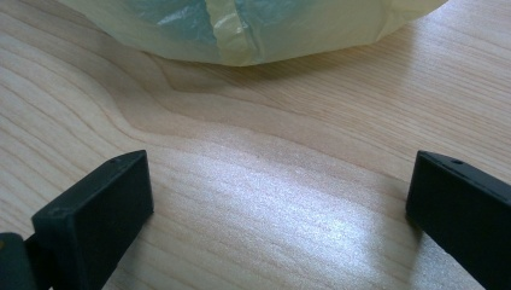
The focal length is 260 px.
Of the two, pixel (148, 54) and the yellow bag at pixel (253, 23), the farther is pixel (148, 54).
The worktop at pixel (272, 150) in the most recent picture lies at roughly 111 millimeters from the camera.
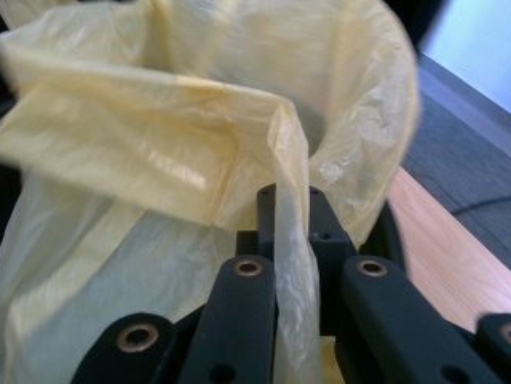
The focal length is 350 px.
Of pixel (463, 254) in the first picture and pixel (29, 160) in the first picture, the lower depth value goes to pixel (463, 254) in the first picture.
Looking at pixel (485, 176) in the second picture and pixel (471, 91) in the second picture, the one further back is pixel (471, 91) in the second picture.
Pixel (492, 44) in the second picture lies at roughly 1500 millimeters from the camera.
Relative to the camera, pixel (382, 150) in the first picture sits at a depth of 111 millimeters.
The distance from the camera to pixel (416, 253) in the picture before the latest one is 94 millimeters.
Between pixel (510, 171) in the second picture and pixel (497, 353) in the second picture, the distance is 1676 millimeters.
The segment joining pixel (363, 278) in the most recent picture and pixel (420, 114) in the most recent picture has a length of 1722 millimeters.
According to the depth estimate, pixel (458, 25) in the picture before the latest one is 143 millimeters from the camera.
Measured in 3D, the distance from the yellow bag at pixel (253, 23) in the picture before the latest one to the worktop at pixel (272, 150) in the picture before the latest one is 51 millimeters.
